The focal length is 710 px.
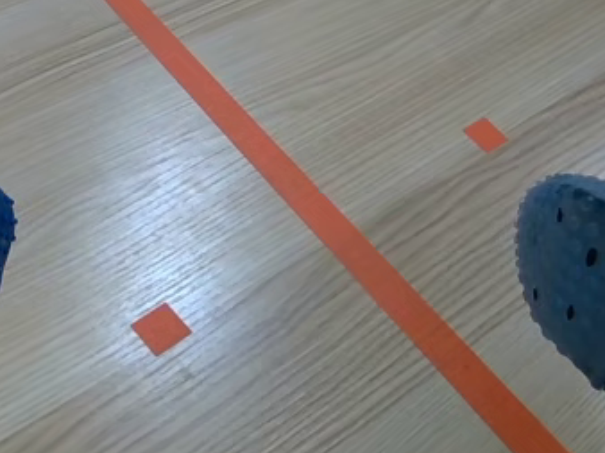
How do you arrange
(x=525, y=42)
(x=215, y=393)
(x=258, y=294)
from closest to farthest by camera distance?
(x=215, y=393) < (x=258, y=294) < (x=525, y=42)

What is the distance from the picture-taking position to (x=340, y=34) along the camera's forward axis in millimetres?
445

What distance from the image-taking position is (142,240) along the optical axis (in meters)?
0.34

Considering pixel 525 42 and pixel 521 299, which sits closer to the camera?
pixel 521 299

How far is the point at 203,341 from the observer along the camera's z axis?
320 millimetres

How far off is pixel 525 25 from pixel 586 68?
0.05 m

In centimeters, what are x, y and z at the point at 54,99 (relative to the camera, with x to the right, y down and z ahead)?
(-14.2, -7.3, 38.6)

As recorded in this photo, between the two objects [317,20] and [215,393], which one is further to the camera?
[317,20]

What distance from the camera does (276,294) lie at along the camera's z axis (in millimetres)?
338

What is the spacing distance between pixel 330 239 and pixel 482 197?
88mm

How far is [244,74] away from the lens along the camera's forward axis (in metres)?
0.42

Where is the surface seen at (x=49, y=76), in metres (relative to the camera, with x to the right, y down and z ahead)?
(-0.149, -0.089, 0.395)

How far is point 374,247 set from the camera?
360 mm

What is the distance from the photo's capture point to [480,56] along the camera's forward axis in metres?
0.45

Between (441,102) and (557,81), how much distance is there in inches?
3.10

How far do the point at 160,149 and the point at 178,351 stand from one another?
11.7cm

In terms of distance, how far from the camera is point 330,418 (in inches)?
12.20

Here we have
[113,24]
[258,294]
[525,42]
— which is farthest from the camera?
[525,42]

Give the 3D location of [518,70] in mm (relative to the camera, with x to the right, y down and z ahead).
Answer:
(131, -96, 446)

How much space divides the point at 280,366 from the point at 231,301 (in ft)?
0.12

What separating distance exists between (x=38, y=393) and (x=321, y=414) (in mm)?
122

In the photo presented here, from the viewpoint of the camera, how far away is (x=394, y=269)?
35.5 cm

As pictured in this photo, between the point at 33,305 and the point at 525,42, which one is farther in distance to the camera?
the point at 525,42
